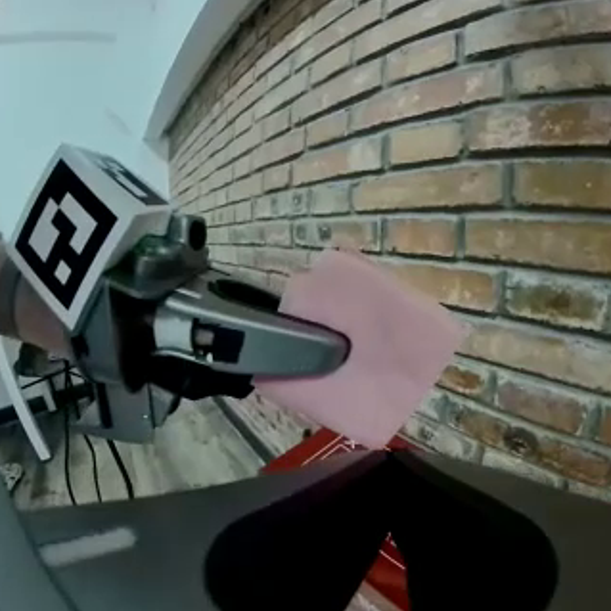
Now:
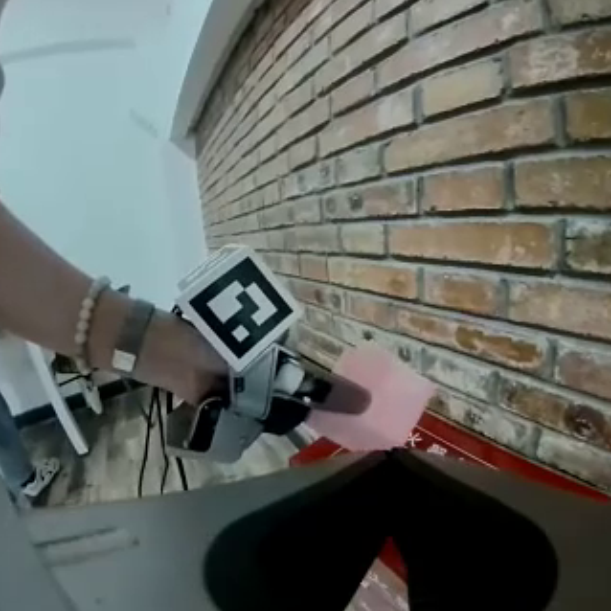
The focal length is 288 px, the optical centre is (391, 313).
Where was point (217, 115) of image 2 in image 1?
[193, 123]
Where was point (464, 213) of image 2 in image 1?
[421, 256]
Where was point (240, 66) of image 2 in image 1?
[220, 78]
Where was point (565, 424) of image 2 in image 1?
[504, 443]
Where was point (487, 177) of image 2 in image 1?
[442, 227]
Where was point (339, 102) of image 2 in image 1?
[314, 136]
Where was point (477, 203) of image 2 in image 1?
[433, 250]
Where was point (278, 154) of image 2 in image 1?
[252, 174]
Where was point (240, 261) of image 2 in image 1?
moved
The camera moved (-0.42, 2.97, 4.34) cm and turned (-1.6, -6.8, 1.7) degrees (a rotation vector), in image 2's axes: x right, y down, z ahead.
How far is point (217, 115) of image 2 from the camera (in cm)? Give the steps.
Match in image 1: (193, 123)
Lens distortion: too large to triangulate
Depth by eye ~ 93.9 cm
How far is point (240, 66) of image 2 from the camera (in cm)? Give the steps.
Match in image 1: (220, 78)
Lens distortion: too large to triangulate
Depth by eye ~ 69.3 cm
